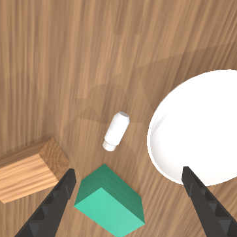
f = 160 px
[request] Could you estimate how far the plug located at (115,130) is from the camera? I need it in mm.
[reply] 207mm
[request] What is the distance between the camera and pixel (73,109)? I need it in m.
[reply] 0.22m
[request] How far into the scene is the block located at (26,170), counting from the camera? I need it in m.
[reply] 0.20m
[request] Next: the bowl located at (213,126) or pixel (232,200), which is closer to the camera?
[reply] the bowl located at (213,126)
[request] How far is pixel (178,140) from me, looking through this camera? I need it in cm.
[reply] 23cm
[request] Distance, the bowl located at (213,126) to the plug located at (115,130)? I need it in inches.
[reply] 5in
